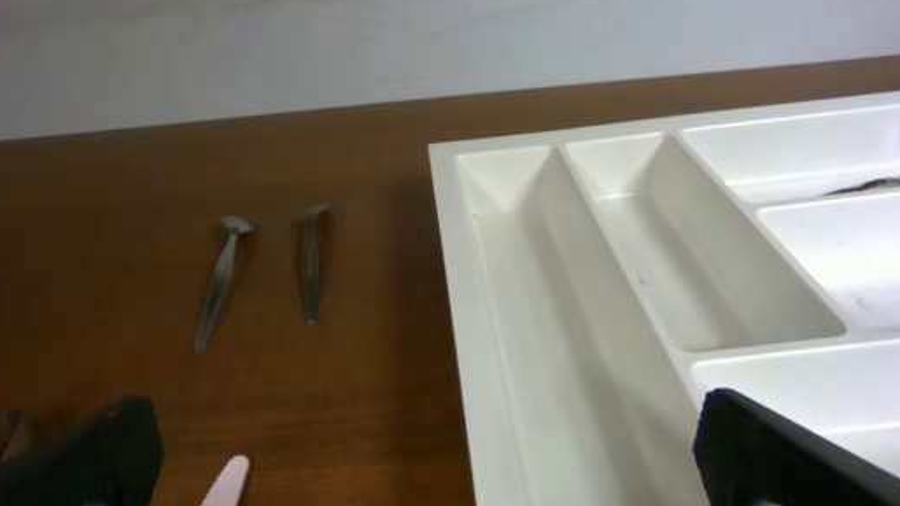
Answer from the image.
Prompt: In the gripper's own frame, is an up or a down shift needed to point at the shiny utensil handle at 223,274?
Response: down

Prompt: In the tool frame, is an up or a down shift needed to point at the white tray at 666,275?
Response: down

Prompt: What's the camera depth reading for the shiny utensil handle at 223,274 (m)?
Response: 0.395

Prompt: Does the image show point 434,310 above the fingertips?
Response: yes

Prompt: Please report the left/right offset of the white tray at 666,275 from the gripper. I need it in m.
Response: 0.147 right

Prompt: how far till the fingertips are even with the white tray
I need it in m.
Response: 0.237

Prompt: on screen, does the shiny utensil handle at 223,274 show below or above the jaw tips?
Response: above

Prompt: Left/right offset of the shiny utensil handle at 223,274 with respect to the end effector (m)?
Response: 0.146 left

